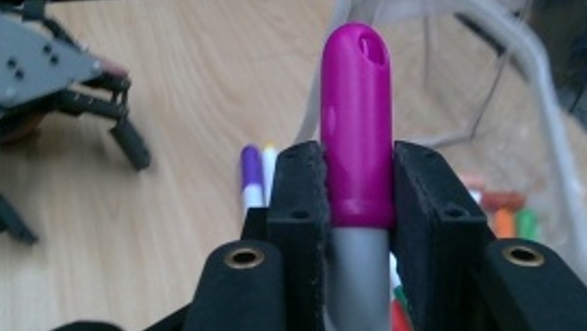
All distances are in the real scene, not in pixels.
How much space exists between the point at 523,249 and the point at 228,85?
1.386 ft

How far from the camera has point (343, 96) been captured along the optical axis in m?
0.111

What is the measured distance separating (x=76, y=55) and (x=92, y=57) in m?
0.010

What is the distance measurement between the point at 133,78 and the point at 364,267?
41.7cm

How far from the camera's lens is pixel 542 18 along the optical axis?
35.1 cm

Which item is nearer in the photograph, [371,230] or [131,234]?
[371,230]

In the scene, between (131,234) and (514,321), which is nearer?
(514,321)

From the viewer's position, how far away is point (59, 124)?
16.04 inches

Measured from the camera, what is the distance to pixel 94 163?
38.4 centimetres

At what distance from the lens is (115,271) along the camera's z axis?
0.324 meters

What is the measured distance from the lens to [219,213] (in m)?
0.366

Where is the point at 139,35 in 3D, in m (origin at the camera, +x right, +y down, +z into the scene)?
(-0.165, -0.140, 0.509)

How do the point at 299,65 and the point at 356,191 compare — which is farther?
the point at 299,65

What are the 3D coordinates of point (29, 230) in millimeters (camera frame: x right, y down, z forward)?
(-170, 42, 312)

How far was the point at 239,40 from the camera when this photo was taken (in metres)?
0.526

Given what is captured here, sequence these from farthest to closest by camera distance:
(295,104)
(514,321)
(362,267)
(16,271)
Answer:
(295,104), (16,271), (362,267), (514,321)

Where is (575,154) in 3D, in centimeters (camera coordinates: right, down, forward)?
(28.7, -1.1, 46.3)

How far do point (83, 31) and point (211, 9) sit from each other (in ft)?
0.476

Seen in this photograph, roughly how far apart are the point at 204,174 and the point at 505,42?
0.831 ft

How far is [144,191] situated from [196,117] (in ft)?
0.305

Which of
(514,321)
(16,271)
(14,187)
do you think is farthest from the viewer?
(14,187)

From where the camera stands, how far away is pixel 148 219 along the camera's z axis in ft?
1.164

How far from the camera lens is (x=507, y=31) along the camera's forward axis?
0.702ft
